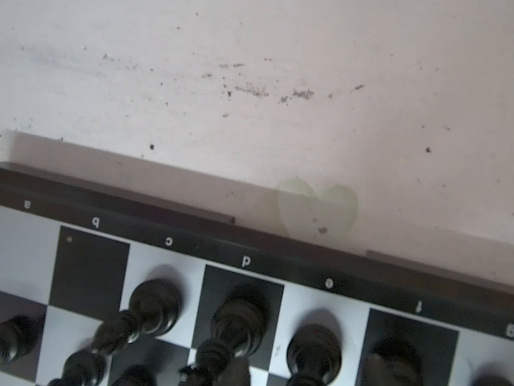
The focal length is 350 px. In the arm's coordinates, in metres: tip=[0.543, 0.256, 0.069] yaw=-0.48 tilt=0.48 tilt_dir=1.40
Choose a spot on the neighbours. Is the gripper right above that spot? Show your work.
Neighbours: pixel (237, 321)
Spot straight below the gripper: (315, 326)
Error right in the picture: about -0.027 m
Error up in the picture: about 0.002 m
Picture right, in the arm's axes = (cos(yaw), sin(yaw)) = (cos(-0.48), sin(-0.48)) = (0.887, -0.462)
Picture up, in the arm's axes = (-sin(yaw), cos(yaw)) = (0.462, 0.887)
Move = error right * picture right + error up * picture up = -0.027 * (0.887, -0.462) + 0.002 * (0.462, 0.887) = (-0.023, 0.014) m
Target = tip + move = (0.543, 0.256) + (-0.023, 0.014) = (0.520, 0.270) m
Distance to move = sqrt((-0.023)^2 + 0.014^2) = 0.027 m
Lined up (within 0.02 m)? 0.027 >= 0.02, so no
